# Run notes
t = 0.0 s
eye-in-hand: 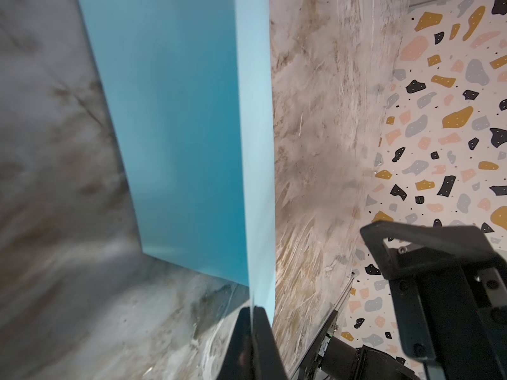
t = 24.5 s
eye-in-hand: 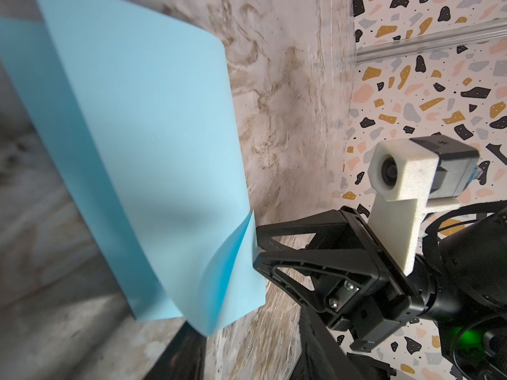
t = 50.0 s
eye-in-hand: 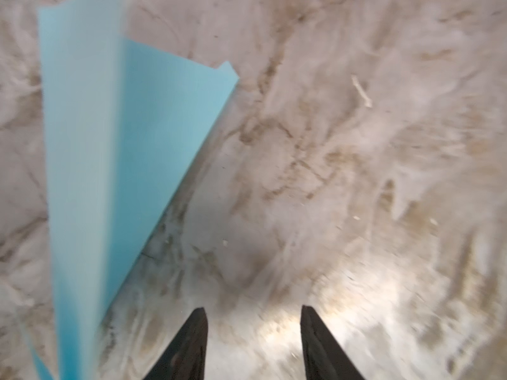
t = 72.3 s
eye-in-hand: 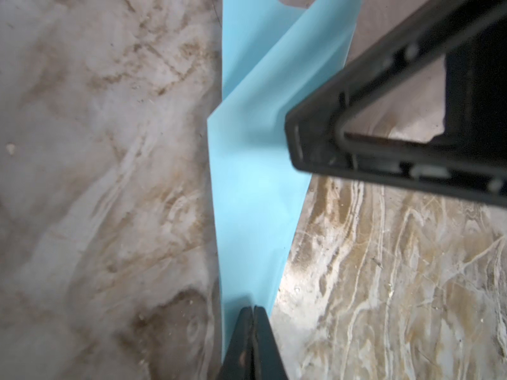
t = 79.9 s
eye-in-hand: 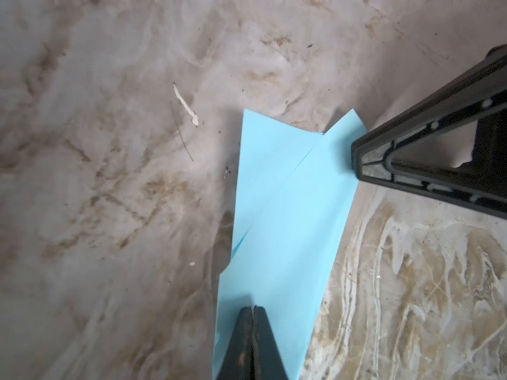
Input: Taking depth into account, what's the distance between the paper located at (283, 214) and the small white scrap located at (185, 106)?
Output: Approx. 65 millimetres
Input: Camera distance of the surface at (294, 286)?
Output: Approx. 102 millimetres
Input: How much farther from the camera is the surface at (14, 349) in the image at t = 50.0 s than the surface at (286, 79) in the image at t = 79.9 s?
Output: 28 millimetres
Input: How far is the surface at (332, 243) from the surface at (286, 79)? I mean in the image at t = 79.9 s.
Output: Approx. 83 millimetres
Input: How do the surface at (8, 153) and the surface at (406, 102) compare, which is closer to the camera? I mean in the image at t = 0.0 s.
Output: The surface at (8, 153)
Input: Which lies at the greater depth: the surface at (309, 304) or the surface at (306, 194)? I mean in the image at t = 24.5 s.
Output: The surface at (306, 194)
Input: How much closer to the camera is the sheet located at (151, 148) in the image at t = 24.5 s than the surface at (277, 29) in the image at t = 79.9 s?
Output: 25 millimetres
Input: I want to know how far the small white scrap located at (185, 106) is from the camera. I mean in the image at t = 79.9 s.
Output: Approx. 97 millimetres
